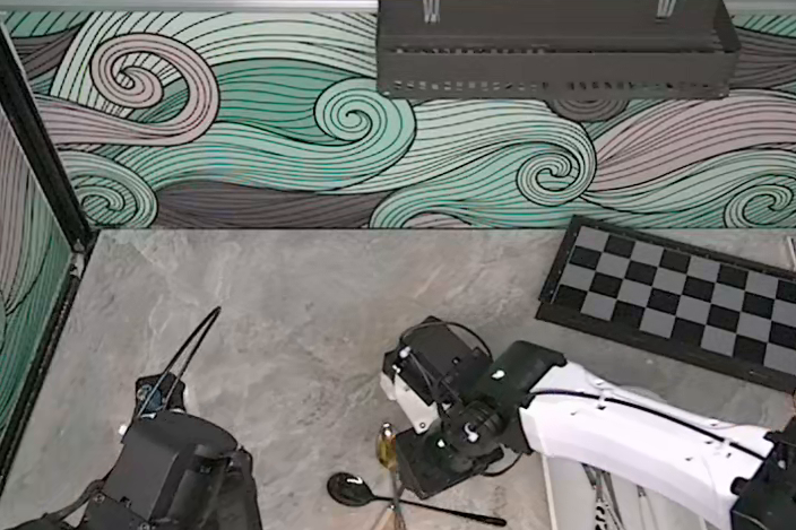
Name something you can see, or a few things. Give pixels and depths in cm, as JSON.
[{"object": "black grey chessboard box", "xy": [634, 287], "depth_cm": 112.4}]
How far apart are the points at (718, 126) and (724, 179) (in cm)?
10.7
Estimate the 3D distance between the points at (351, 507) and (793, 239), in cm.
76.0
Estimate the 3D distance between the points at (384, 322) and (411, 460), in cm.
36.8
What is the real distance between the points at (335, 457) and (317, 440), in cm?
3.2
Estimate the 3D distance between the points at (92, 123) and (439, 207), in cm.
50.5
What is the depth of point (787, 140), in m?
1.166
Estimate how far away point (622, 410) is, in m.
0.593
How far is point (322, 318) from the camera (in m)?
1.142
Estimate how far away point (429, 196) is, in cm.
122.1
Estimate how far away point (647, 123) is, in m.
1.143
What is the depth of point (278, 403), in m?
1.050
